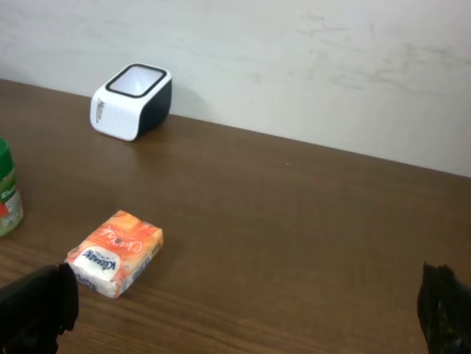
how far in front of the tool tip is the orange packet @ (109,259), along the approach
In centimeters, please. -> 15.8cm
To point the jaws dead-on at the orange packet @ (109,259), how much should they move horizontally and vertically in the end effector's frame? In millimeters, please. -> 110mm left, 126mm down
